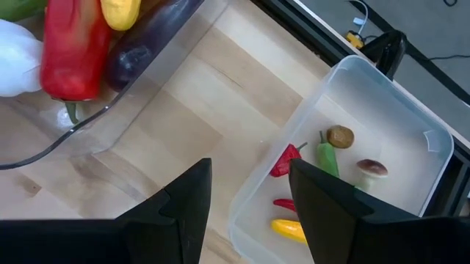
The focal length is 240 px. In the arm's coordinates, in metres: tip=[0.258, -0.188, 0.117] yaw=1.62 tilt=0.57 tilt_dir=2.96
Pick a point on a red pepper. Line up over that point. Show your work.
Red pepper: at (77, 30)
Spot straight below the gripper: (225, 173)
Offset right in the image ≈ -0.121 m
Offset up in the image ≈ 0.104 m
Image right, in the arm's axes = (cos(yaw), sin(yaw)) = (cos(1.62), sin(1.62)) = (-0.049, 0.999)
Image up, in the arm's axes = (-sin(yaw), cos(yaw)) = (-0.999, -0.049)
Move = offset right * image right + offset up * image up = -0.121 * (-0.049, 0.999) + 0.104 * (-0.999, -0.049) = (-0.098, -0.126) m
Target = tip + move = (0.258, -0.188) + (-0.098, -0.126) = (0.160, -0.314) m
Distance to move = sqrt((-0.098)^2 + (-0.126)^2) = 0.160 m
Lined up to begin with (within 0.02 m)? 0.160 >= 0.02, so no
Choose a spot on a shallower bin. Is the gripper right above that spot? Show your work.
Shallower bin: at (404, 139)
Spot straight below the gripper: (225, 173)
Offset right in the image ≈ 0.186 m
Offset up in the image ≈ 0.035 m
Image right, in the arm's axes = (cos(yaw), sin(yaw)) = (cos(1.62), sin(1.62)) = (-0.049, 0.999)
Image up, in the arm's axes = (-sin(yaw), cos(yaw)) = (-0.999, -0.049)
Move = offset right * image right + offset up * image up = 0.186 * (-0.049, 0.999) + 0.035 * (-0.999, -0.049) = (-0.044, 0.184) m
Target = tip + move = (0.258, -0.188) + (-0.044, 0.184) = (0.214, -0.004) m
Distance to move = sqrt((-0.044)^2 + 0.184^2) = 0.189 m
Lined up (within 0.02 m)? 0.189 >= 0.02, so no
